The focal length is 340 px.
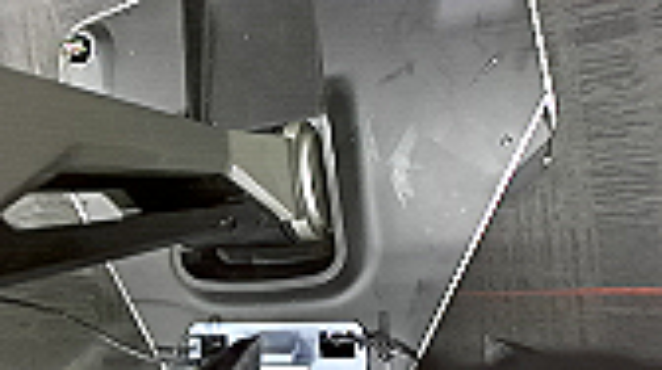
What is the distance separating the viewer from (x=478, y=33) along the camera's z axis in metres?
0.365

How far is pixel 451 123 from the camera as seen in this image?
36.7 cm

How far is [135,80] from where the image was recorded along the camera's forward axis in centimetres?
49.1

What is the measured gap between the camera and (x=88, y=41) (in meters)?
0.507

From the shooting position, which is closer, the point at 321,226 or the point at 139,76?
the point at 321,226

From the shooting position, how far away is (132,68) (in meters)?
0.495

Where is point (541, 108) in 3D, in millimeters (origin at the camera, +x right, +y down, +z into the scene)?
(222, -81, 345)

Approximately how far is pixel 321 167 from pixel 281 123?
0.109 metres

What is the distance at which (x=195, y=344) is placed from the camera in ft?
1.414

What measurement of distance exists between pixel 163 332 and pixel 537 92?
1.724 ft

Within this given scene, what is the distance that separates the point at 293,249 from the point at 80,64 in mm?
427

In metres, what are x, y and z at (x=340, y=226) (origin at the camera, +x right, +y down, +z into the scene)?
(0.021, 0.042, 0.374)

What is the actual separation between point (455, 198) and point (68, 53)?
1.893 feet

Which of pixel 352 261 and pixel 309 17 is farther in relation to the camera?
pixel 309 17

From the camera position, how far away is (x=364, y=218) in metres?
0.385

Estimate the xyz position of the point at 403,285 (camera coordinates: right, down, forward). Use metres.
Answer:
(0.089, 0.105, 0.369)

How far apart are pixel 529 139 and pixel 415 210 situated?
0.137 m

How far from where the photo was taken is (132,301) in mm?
468

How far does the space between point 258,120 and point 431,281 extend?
29.1cm

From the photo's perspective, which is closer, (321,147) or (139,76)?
(321,147)

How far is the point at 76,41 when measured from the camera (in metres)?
0.508
